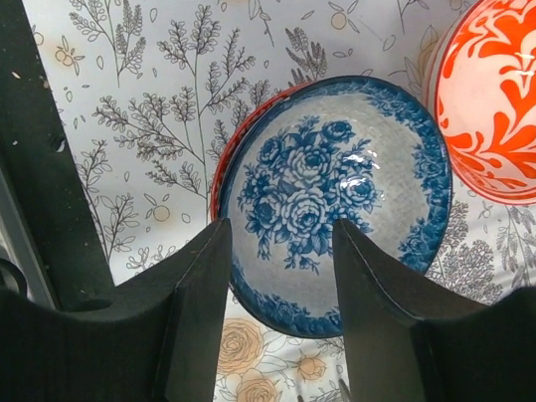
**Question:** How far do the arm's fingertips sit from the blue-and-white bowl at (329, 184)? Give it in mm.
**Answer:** ~88 millimetres

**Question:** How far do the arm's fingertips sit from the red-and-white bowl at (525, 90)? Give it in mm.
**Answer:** ~194 millimetres

